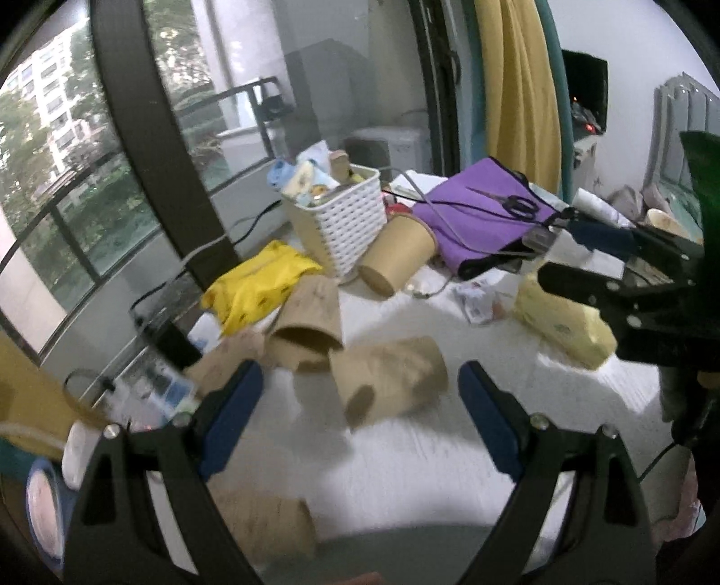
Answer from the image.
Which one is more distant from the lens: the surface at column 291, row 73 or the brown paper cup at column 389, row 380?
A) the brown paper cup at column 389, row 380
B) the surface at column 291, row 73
B) the surface at column 291, row 73
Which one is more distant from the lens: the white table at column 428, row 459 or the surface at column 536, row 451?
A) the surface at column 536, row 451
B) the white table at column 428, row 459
B) the white table at column 428, row 459
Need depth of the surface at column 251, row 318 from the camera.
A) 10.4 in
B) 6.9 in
A) 10.4 in
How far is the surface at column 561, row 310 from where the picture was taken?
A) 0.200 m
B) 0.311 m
A) 0.200 m
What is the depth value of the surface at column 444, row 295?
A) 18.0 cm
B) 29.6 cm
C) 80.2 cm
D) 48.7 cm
B) 29.6 cm
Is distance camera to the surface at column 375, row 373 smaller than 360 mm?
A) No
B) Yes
B) Yes
